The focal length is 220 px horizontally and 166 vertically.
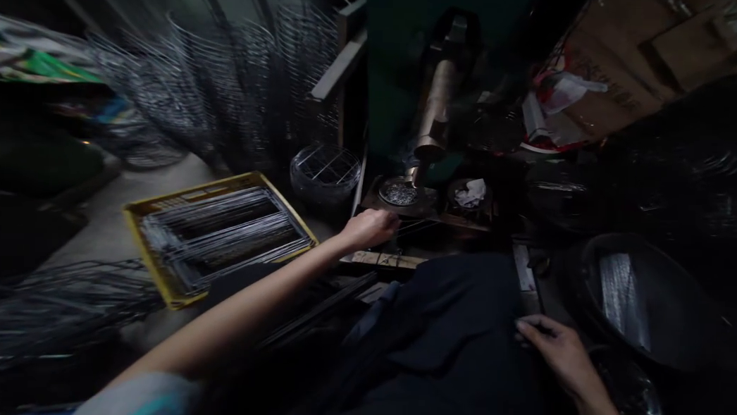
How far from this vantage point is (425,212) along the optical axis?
904mm

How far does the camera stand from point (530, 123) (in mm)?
321

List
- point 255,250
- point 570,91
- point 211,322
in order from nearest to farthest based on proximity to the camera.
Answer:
1. point 211,322
2. point 570,91
3. point 255,250

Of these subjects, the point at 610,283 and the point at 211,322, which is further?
the point at 610,283

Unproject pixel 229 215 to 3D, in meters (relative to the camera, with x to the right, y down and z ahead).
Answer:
(-0.538, 0.035, 1.122)

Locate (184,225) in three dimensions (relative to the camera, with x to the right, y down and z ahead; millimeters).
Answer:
(-658, 79, 1089)

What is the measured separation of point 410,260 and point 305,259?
23.29 inches

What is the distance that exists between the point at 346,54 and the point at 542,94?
46.8cm

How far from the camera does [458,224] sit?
81.6cm

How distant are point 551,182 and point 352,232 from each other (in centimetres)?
77.5

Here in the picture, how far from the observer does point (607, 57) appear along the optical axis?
514 mm

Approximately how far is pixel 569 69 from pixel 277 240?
1.432 meters

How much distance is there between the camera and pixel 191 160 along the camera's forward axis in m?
1.268

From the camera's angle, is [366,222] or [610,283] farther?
[610,283]

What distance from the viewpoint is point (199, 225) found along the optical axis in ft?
3.734

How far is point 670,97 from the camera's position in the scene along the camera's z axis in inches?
18.25

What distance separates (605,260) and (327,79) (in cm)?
96.4

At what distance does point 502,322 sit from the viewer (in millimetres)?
347

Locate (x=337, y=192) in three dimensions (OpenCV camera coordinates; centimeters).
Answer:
(-10.3, -7.5, 89.1)

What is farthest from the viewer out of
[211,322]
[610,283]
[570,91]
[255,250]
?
[255,250]

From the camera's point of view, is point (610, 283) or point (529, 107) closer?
point (529, 107)

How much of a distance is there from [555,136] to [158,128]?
1.505 meters

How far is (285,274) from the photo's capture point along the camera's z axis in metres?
0.331
